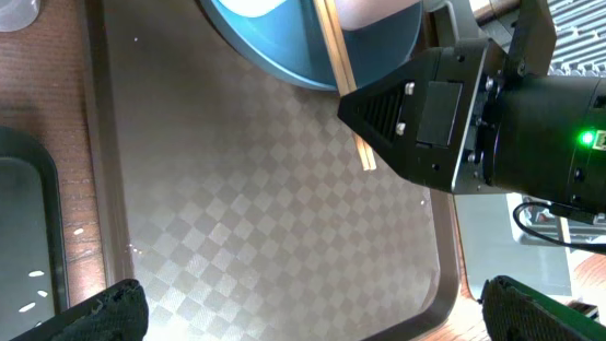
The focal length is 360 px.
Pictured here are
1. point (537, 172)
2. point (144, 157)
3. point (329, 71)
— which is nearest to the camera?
point (537, 172)

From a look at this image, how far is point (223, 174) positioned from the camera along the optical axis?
0.825 feet

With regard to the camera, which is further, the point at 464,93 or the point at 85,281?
the point at 85,281

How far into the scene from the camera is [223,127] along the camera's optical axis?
0.836 ft

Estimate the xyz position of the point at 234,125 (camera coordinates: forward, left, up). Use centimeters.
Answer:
(25.9, 4.9, 3.3)

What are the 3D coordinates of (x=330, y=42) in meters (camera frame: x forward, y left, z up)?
(0.249, -0.020, 0.090)

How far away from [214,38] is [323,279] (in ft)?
0.657

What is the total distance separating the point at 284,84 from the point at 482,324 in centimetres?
33.3

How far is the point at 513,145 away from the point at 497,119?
0.014m

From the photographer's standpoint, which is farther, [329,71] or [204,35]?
[329,71]

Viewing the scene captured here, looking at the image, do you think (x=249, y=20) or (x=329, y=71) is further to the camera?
(x=329, y=71)

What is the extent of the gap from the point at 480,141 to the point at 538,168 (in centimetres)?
2.6

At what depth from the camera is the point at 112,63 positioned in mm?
222

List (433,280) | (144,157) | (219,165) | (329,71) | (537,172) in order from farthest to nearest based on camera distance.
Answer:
1. (433,280)
2. (329,71)
3. (219,165)
4. (144,157)
5. (537,172)

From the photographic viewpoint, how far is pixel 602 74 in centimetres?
53.3

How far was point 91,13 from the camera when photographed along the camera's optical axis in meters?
0.219

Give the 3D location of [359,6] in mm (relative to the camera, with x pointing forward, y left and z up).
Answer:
(269, -43, 126)

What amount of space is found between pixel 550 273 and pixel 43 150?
392 millimetres

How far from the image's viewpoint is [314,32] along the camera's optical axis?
29.8cm

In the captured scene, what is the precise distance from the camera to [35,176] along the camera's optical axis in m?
0.198

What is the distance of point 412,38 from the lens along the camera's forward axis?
0.954 feet

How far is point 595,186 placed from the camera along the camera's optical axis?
13.1 cm

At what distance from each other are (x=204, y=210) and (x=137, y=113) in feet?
0.247
